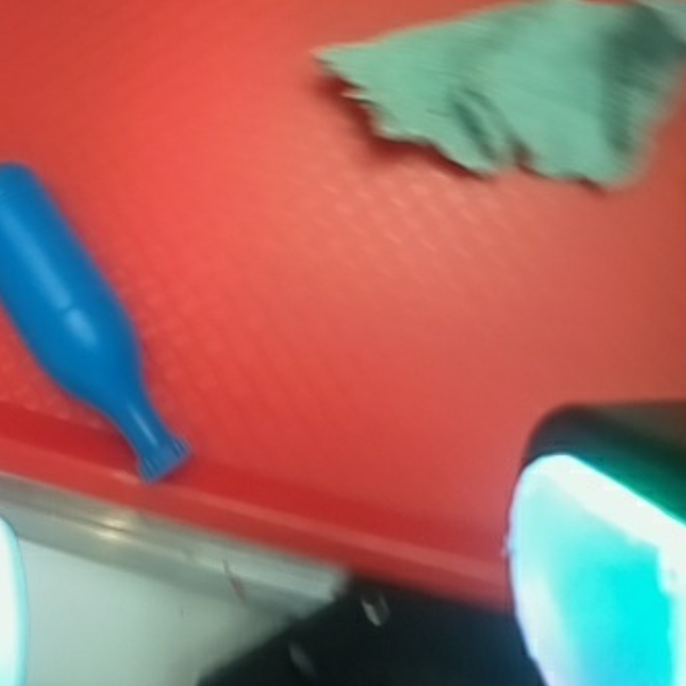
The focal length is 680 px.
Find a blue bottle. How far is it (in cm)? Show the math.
Location: (66, 312)
Edge pixels: (31, 351), (115, 295)
Span in the image = √((115 − 31)² + (351 − 295)²) = 101 px
True span ≈ 3.2 cm
Depth = focal length × true span / span in the image = 680 × 3.2 / 101 = 21.5 cm
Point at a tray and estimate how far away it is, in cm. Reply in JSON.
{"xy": [363, 316], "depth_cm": 22.5}
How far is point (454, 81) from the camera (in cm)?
22.0
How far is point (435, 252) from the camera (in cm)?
22.5
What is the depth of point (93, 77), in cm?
24.1
